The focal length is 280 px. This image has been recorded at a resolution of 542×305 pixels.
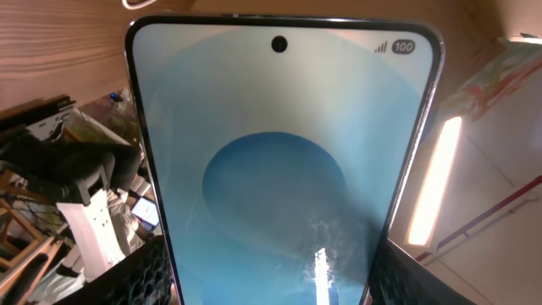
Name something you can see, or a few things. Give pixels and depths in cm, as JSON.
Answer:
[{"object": "cyan-blue screen", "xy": [279, 169], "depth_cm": 7.6}]

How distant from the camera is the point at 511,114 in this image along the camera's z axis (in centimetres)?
197.3

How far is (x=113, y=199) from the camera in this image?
505 mm

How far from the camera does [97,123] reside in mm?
2080

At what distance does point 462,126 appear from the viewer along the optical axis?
2022 millimetres

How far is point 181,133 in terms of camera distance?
0.07 m

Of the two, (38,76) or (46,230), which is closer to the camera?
(38,76)

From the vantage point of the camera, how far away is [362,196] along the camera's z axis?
0.08 m

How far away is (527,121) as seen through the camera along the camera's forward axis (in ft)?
6.25

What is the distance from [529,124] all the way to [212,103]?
257.3cm

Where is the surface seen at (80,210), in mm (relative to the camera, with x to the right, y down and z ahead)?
(-314, 94, 446)

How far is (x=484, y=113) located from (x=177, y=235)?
263.8 centimetres

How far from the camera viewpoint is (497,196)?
1.90 meters

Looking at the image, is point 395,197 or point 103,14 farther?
point 103,14

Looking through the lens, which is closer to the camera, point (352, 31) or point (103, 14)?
point (352, 31)

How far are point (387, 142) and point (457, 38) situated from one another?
0.93m

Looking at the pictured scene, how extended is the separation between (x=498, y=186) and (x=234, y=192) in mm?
2443

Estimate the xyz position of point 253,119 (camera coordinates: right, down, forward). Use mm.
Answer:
(-5, -8, 69)
